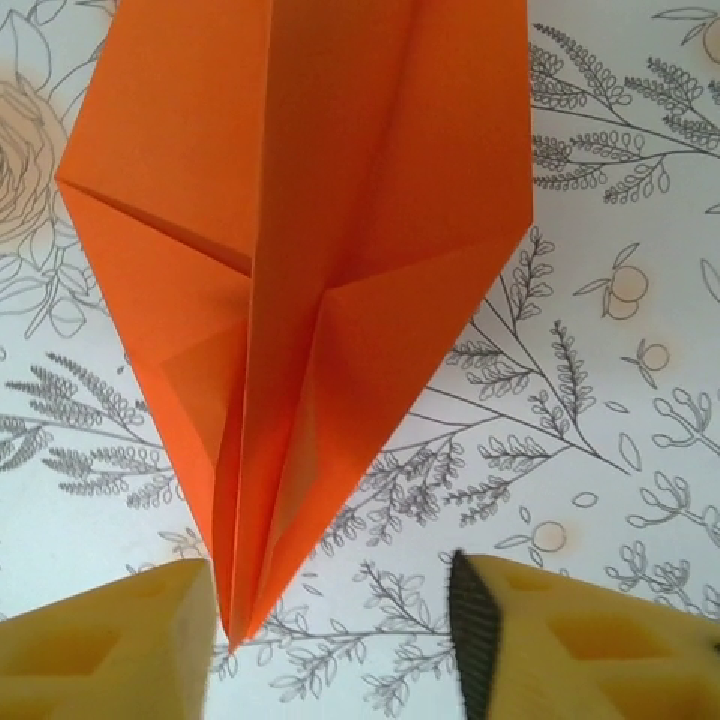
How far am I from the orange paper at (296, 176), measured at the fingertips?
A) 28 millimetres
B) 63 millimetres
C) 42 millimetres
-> B
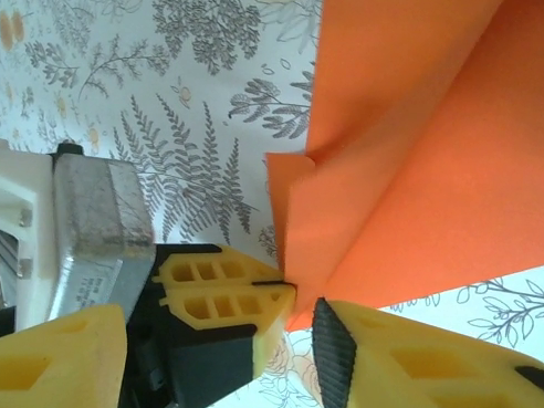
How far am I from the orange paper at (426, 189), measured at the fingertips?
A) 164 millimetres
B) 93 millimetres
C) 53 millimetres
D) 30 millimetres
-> B
